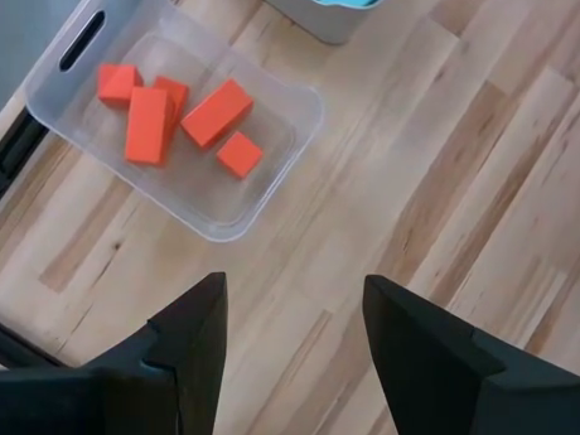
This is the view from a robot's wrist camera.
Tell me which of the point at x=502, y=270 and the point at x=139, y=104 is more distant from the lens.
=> The point at x=502, y=270
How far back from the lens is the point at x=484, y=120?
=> Approximately 0.413 metres
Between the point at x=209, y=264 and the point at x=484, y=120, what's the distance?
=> Approximately 0.303 metres
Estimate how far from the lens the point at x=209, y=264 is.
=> Approximately 0.375 metres
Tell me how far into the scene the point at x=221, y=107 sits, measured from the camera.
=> Approximately 0.350 metres
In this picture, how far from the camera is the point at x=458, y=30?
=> Approximately 0.413 metres
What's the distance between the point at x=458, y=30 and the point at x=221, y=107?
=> Approximately 0.251 metres
